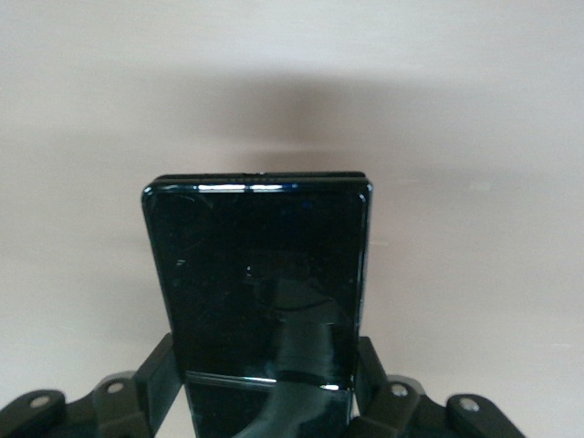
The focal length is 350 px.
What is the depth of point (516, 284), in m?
0.23
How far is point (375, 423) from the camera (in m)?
0.09
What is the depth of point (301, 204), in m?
0.11
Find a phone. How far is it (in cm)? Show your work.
Pixel: (260, 253)
Opposite edges: (166, 305), (361, 305)
Apparent size = 361 - 166 = 195 px
Real size ≈ 7.2 cm
Depth = focal length · real size / apparent size = 350 · 7.2 / 195 = 12.9 cm
